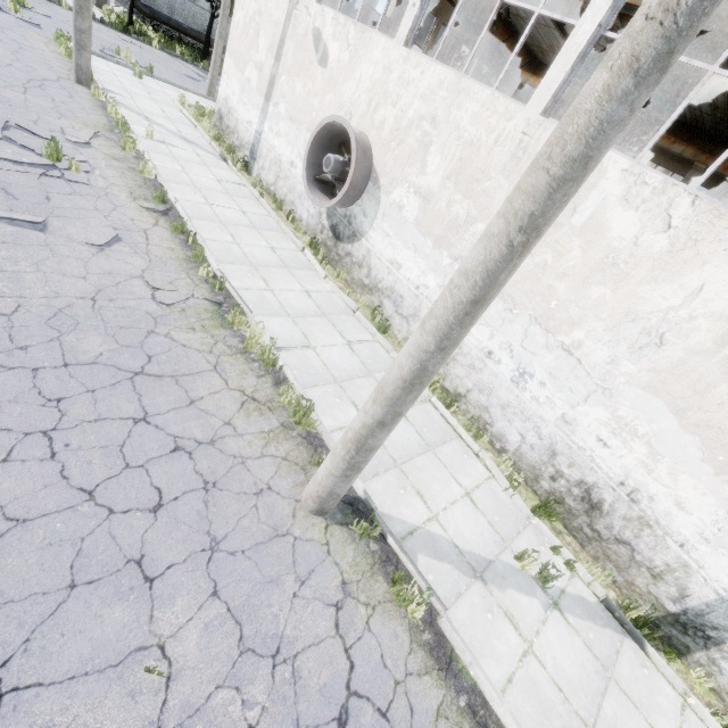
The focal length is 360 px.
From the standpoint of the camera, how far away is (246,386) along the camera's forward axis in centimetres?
607

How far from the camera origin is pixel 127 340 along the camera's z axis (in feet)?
18.6

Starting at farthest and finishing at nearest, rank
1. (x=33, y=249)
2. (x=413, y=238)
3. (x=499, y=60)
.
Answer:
(x=499, y=60)
(x=413, y=238)
(x=33, y=249)

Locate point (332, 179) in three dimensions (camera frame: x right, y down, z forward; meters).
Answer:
(-0.86, -5.07, 9.98)

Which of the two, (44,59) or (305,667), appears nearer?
(305,667)

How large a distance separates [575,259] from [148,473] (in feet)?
24.1

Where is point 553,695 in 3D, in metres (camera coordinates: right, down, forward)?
(2.40, 4.20, 4.61)

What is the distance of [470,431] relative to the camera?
789cm

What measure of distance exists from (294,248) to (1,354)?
24.3 ft

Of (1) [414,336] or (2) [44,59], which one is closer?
(1) [414,336]

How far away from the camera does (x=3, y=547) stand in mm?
3348

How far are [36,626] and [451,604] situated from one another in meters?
4.45

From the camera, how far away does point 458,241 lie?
7957 mm

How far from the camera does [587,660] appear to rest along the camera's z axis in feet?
17.0

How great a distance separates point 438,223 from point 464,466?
17.5ft

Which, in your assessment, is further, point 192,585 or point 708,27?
point 708,27

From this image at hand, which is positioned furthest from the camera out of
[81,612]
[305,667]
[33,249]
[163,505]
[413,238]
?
[413,238]

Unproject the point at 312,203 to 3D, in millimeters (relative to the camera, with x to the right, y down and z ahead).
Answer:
(-1459, -4536, 10258)

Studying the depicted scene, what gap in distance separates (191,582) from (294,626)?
1179 millimetres

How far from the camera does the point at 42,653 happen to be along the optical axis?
299 centimetres

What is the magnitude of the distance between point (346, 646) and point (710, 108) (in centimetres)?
2366

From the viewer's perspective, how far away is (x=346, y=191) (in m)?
9.45

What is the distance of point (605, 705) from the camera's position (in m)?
4.82
